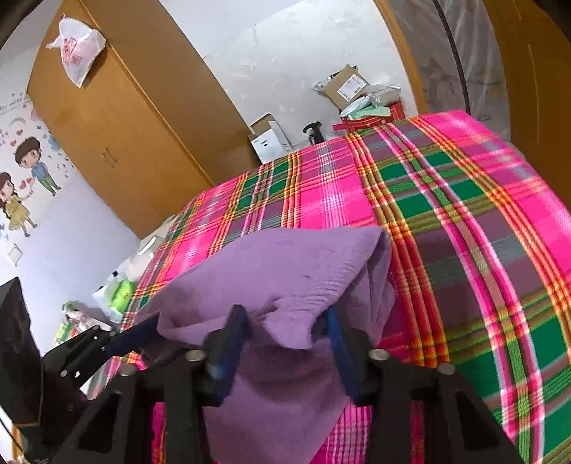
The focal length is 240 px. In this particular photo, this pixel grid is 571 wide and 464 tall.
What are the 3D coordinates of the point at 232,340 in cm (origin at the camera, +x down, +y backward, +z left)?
(4.5, -8.9, 2.2)

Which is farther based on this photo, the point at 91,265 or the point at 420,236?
the point at 91,265

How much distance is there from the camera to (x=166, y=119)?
758 mm

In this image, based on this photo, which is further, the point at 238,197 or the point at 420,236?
the point at 238,197

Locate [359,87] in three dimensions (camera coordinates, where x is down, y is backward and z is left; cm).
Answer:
(-66.6, -88.2, -33.3)

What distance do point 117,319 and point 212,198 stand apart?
2.061 ft

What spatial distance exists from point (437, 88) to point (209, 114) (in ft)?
4.57

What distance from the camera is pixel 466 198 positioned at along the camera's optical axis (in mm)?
210

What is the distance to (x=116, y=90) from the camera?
62.8 centimetres

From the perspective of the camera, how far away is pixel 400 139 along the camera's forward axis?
1.179 feet

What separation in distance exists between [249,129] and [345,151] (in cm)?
106.8

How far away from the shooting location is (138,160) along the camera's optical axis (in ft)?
2.90

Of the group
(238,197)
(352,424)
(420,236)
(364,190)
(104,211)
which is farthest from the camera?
(104,211)

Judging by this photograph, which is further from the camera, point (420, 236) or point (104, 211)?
point (104, 211)

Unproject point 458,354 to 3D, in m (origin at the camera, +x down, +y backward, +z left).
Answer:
(0.088, -0.120, -0.129)

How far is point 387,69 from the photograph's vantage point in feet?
2.94

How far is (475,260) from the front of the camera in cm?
16.1

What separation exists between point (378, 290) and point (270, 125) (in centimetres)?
122.0

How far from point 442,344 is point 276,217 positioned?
0.930 ft

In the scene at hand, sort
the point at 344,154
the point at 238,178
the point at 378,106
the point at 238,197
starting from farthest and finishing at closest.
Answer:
the point at 378,106
the point at 238,178
the point at 238,197
the point at 344,154

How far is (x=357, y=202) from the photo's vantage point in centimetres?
29.4

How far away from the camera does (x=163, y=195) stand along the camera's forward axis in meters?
1.03

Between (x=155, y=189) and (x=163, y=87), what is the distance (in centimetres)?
49.4
